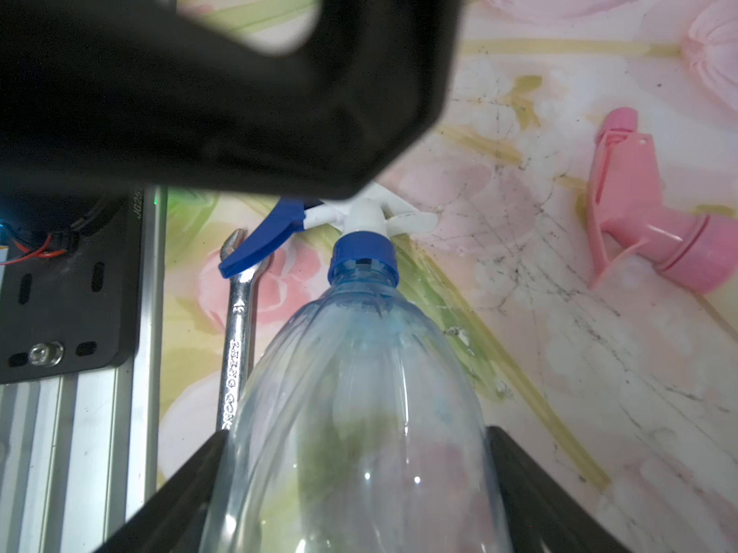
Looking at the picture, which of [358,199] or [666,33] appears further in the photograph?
[666,33]

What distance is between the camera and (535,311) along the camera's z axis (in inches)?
6.20

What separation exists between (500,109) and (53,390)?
28.6cm

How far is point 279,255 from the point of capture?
6.62 inches

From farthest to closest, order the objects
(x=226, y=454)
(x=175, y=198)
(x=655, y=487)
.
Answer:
(x=175, y=198) → (x=655, y=487) → (x=226, y=454)

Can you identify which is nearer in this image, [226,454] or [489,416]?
[226,454]

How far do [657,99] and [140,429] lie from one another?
1.075 feet

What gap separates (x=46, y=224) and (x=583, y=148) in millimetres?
293

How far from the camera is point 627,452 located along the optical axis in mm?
142

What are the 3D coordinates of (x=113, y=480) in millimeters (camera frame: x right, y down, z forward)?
(-122, 91, 143)

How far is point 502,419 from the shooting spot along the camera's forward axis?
14.6cm

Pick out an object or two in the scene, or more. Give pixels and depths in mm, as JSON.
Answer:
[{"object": "wrench", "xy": [235, 353], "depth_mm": 154}, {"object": "black mounting plate", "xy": [60, 296], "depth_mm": 156}]

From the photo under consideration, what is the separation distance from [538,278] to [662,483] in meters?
0.092

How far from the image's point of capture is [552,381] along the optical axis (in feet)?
0.490

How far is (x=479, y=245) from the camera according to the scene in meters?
0.167

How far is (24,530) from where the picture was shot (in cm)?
13.8

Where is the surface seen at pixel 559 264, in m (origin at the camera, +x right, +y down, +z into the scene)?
(0.097, -0.006, 0.163)

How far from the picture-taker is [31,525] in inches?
5.47
